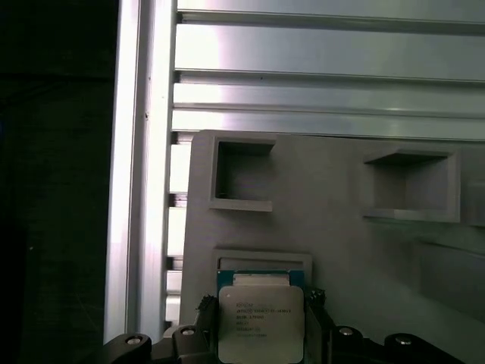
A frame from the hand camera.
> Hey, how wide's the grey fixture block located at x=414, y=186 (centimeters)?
roughly 4.8 centimeters
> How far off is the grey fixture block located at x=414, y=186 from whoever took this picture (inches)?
roughly 7.0 inches
